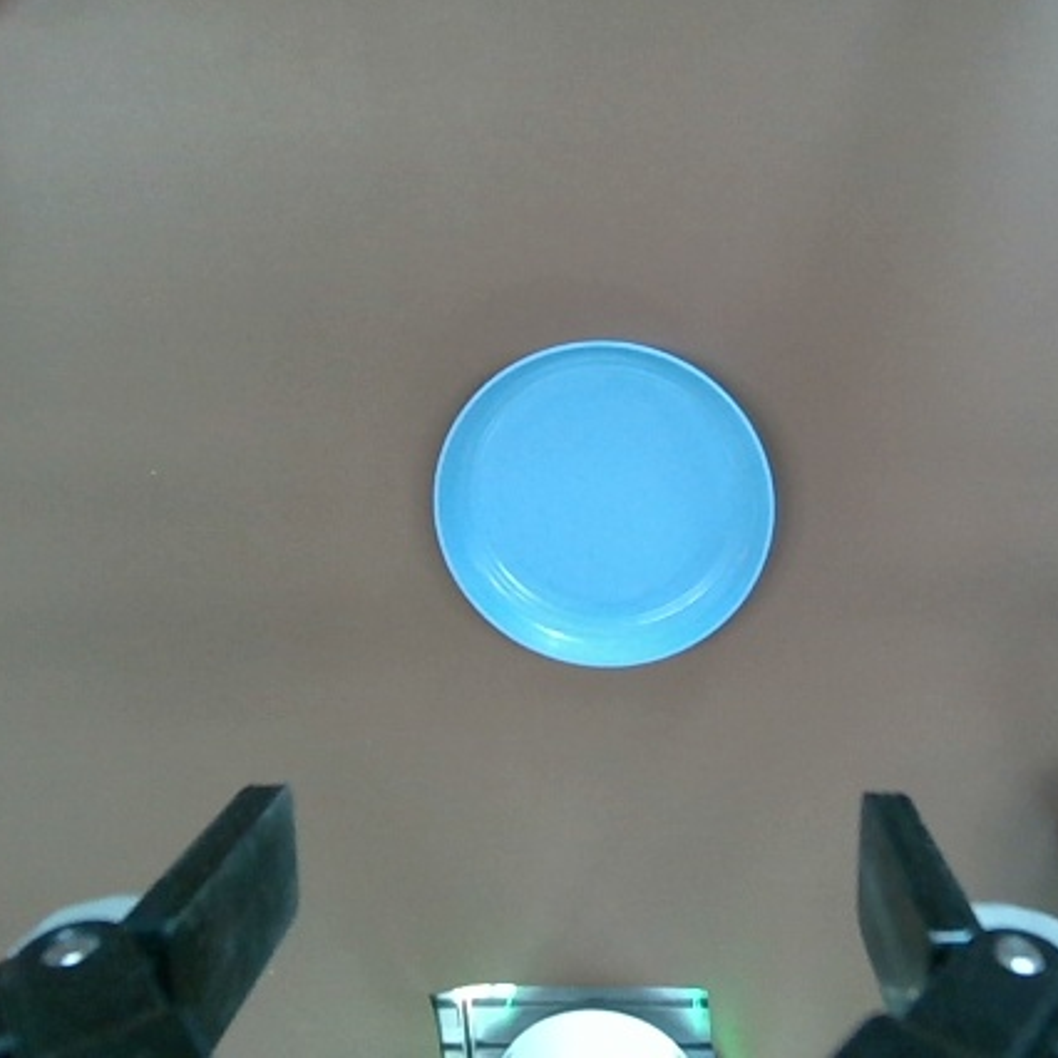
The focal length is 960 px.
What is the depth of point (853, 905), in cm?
64.9
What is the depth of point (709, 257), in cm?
54.3
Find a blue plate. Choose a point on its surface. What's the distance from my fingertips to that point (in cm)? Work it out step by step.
Where the fingertips would meet: pixel (586, 815), depth: about 16.4 cm
Blue plate: pixel (602, 485), depth: about 57.5 cm
Ahead = object depth - fingertip depth = 57.5 - 16.4 = 41.1 cm
Right of the fingertips: about -1.7 cm
Down from the fingertips: about -4.8 cm
Distance = sqrt(ahead^2 + right^2 + down^2) = sqrt(41.1^2 + (-1.7)^2 + (-4.8)^2) = 41.4 cm
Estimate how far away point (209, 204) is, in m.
0.55
